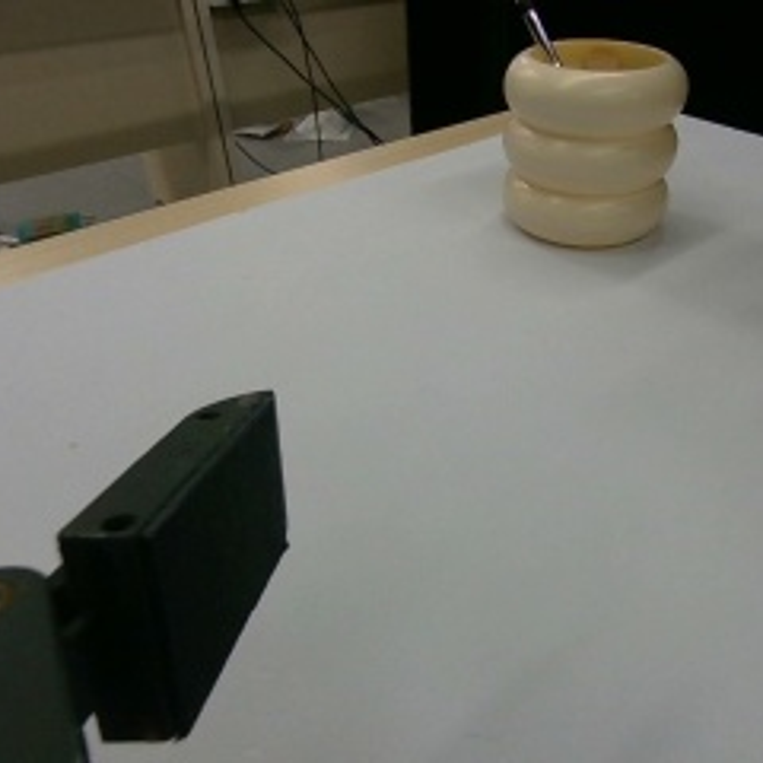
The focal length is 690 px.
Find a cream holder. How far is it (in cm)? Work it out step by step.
Location: (589, 138)
Edge pixels: (503, 143), (675, 143)
Apparent size = 675 - 503 = 172 px
Real size: about 9.7 cm
Distance from the camera = focal length * real size / apparent size = 690 * 9.7 / 172 = 38.9 cm
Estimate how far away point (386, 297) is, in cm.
36.8
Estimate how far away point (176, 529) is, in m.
0.069
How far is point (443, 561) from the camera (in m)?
0.232
